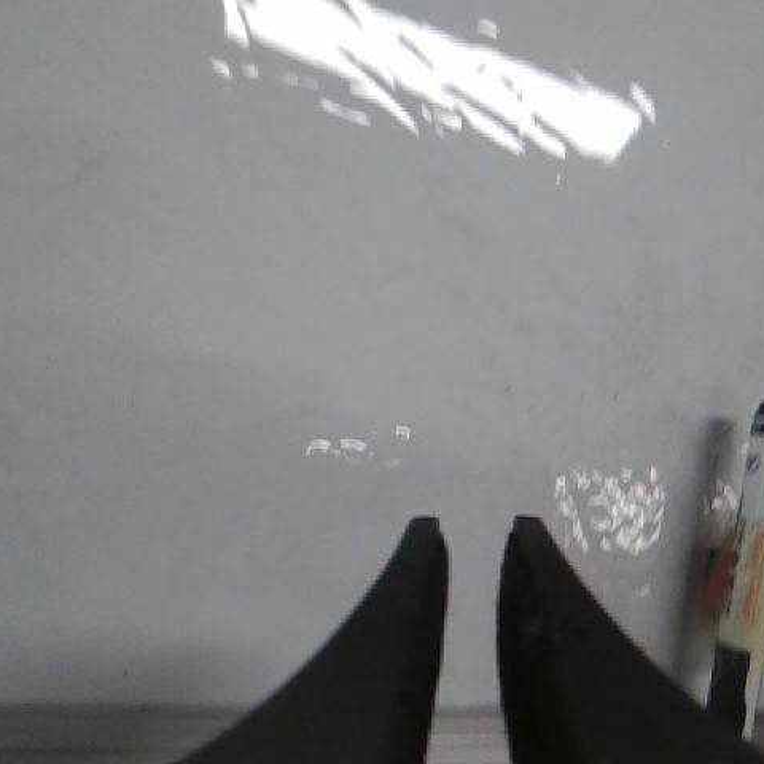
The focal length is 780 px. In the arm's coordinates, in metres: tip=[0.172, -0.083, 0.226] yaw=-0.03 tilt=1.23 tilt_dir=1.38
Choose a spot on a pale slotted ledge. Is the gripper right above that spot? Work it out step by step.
Pale slotted ledge: pixel (24, 736)
Going straight down, the gripper lands at: (477, 573)
Gap right in the picture ≈ -0.056 m
Gap up in the picture ≈ 0.017 m (as if seen from straight overhead; perspective puts the point's pixel below the landing spot)
Picture right, in the arm's axes = (cos(yaw), sin(yaw)) = (cos(-0.03), sin(-0.03)) = (1.000, -0.030)
Picture up, in the arm's axes = (-sin(yaw), cos(yaw)) = (0.030, 1.000)
Move = gap right * picture right + gap up * picture up = -0.056 * (1.000, -0.030) + 0.017 * (0.030, 1.000) = (-0.055, 0.019) m
New position = tip + move = (0.172, -0.083) + (-0.055, 0.019) = (0.117, -0.064) m
Length of the move = sqrt((-0.055)^2 + 0.019^2) = 0.058 m
Lined up (within 0.02 m)? 0.058 >= 0.02, so no
